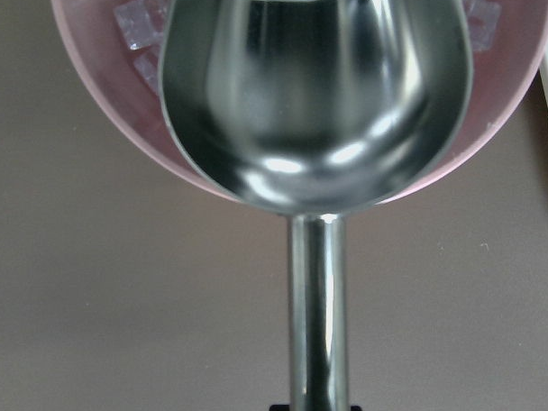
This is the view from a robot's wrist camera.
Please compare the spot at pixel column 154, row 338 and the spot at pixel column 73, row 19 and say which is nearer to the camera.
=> the spot at pixel column 73, row 19
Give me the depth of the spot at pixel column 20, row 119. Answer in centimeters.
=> 24.4 cm
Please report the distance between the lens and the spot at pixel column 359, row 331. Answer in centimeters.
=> 25.1 cm
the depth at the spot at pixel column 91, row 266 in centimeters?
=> 24.4 cm
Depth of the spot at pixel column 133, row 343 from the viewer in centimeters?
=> 24.4 cm
